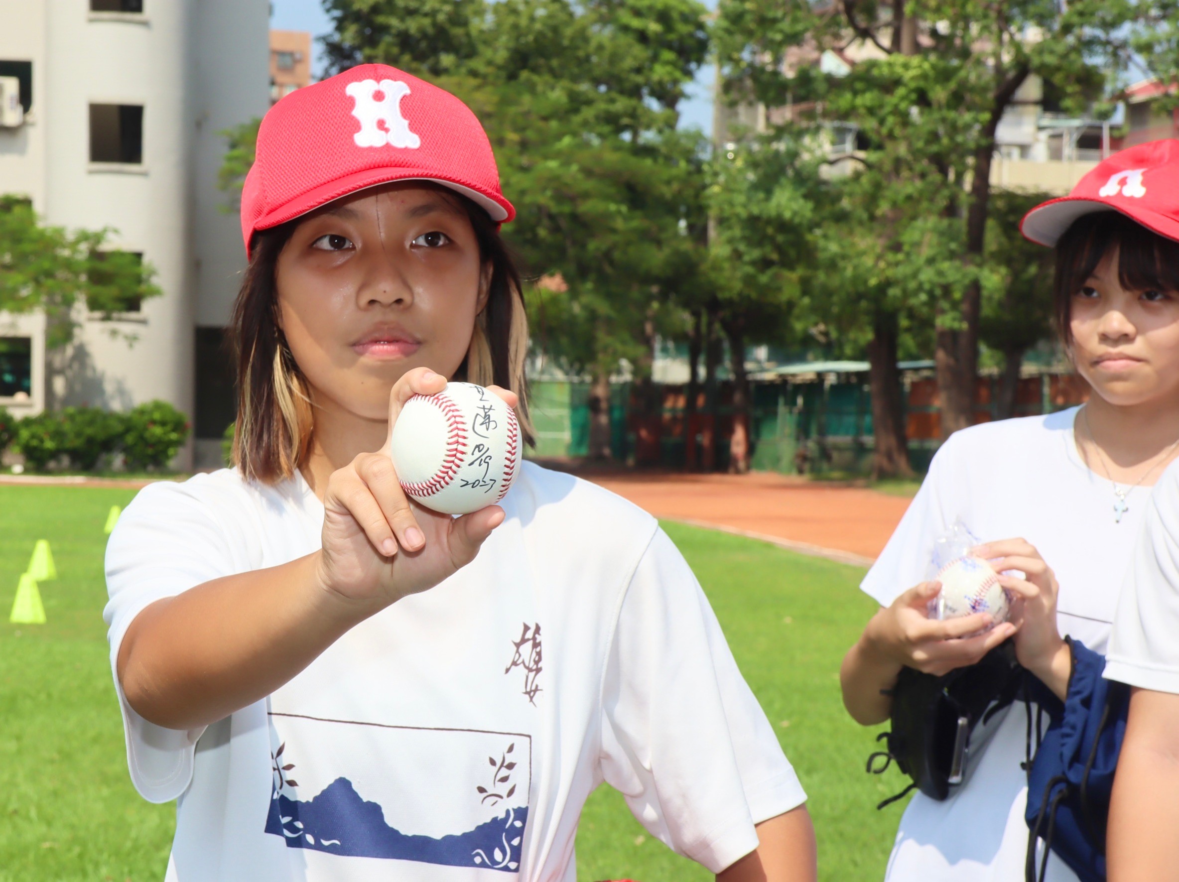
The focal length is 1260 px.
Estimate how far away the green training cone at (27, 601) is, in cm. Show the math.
Opposite edges: (27, 573), (27, 623)
True size ≈ 38.7 cm
Size in the image = 623 - 573 = 50 px
Depth = focal length · true size / size in the image = 1260 · 38.7 / 50 = 975.2 cm
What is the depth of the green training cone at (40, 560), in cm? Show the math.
Opposite edges: (42, 538), (42, 581)
True size ≈ 39.0 cm
Size in the image = 581 - 538 = 43 px
Depth = focal length · true size / size in the image = 1260 · 39.0 / 43 = 1142.8 cm
